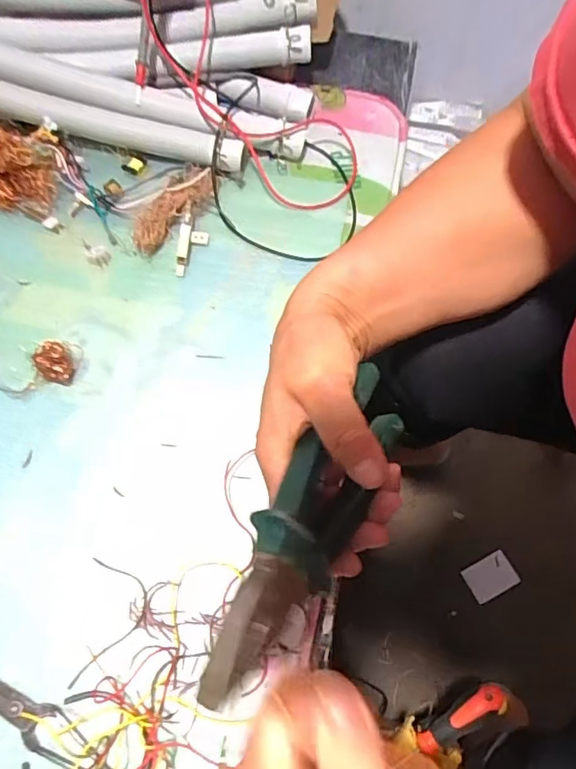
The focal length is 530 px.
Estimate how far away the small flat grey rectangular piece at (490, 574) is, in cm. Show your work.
Edges: (469, 590), (511, 564)
True size: about 7.1 cm
Apparent size = sqrt((511 - 469)^2 + (590 - 564)^2) = 49 px
Depth = focal length * true size / apparent size = 530 * 7.1 / 49 = 76.8 cm
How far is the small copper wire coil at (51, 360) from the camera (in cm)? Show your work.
Edges: (32, 362), (76, 362)
True size: about 4.3 cm
Apparent size = 76 - 32 = 44 px
Depth = focal length * true size / apparent size = 530 * 4.3 / 44 = 51.8 cm
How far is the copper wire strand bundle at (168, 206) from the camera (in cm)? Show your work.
Edges: (133, 243), (211, 174)
True size: about 11.2 cm
Apparent size = sqrt((211 - 133)^2 + (243 - 174)^2) = 104 px
Depth = focal length * true size / apparent size = 530 * 11.2 / 104 = 57.1 cm
